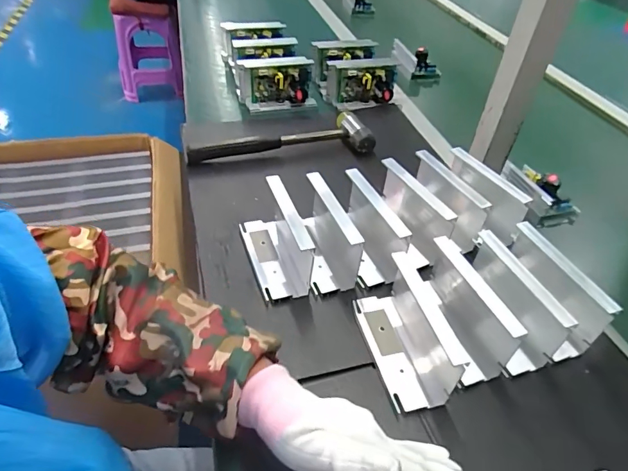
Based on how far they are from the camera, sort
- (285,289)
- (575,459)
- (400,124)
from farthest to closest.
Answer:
(400,124) → (285,289) → (575,459)

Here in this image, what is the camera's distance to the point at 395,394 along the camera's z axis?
39.7 cm

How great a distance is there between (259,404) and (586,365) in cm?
34.4

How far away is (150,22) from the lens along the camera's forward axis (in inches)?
81.79

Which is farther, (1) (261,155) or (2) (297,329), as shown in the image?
(1) (261,155)

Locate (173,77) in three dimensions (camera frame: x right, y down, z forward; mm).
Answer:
(-761, -855, 2332)

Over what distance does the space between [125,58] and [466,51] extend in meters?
1.691

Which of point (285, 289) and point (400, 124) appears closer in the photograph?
point (285, 289)

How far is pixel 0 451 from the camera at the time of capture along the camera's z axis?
0.717 ft

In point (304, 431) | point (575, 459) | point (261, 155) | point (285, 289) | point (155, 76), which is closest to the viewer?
point (304, 431)

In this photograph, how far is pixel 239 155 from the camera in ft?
2.178

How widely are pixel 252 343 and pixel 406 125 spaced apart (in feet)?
1.847

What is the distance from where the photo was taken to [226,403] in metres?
0.310

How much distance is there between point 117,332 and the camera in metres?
0.332

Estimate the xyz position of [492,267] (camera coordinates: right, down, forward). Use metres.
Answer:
(0.216, 0.039, 0.521)

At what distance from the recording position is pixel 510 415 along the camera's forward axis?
40.0 centimetres

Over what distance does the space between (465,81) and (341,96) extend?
0.744 m

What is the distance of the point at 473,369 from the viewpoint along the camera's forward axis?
16.31 inches

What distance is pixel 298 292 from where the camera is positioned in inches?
18.95

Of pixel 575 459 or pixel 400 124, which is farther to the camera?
pixel 400 124

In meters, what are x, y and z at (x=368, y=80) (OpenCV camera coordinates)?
(0.100, -0.287, 0.797)

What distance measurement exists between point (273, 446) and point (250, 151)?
1.544 ft

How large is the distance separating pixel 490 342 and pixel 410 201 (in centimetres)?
22.1
